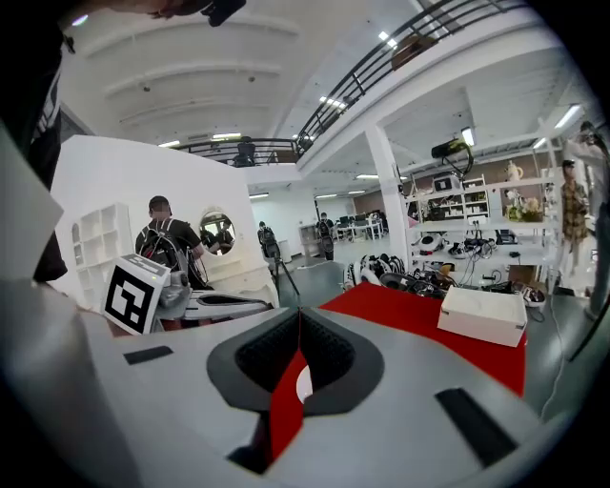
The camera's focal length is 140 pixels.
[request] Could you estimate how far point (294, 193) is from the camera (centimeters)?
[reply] Approximately 497.4 centimeters.
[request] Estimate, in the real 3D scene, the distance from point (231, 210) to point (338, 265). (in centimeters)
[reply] Approximately 255.4 centimeters.
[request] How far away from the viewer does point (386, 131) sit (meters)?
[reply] Approximately 2.209 meters.
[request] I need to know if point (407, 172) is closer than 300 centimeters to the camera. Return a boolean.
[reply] True
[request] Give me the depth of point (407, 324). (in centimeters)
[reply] Approximately 36.0 centimeters.
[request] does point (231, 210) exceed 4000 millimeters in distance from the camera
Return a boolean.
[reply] False
